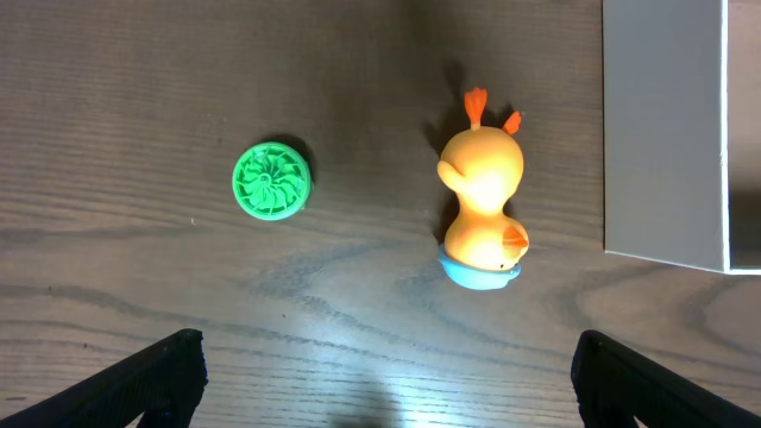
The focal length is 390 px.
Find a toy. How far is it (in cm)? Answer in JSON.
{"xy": [484, 247], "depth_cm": 23.3}
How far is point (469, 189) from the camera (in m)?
0.236
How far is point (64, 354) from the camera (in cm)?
28.0
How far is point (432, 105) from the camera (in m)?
0.282
